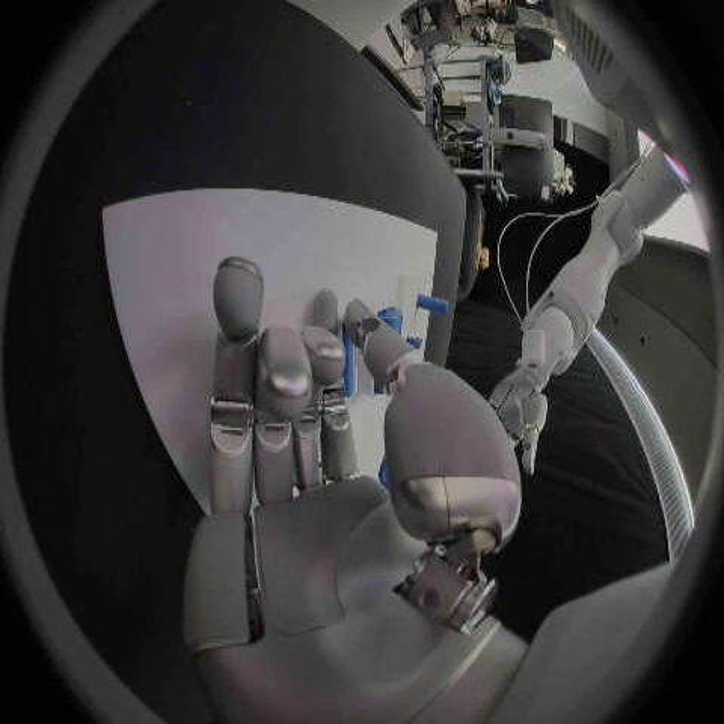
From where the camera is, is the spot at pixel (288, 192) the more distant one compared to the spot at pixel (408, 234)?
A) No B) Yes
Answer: A)
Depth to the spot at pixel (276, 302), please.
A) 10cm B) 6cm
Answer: A)
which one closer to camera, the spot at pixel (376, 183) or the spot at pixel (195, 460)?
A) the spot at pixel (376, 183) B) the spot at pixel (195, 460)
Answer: B)
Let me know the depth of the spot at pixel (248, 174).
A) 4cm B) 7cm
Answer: B)
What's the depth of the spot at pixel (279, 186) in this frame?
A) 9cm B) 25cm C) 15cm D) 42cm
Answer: A)
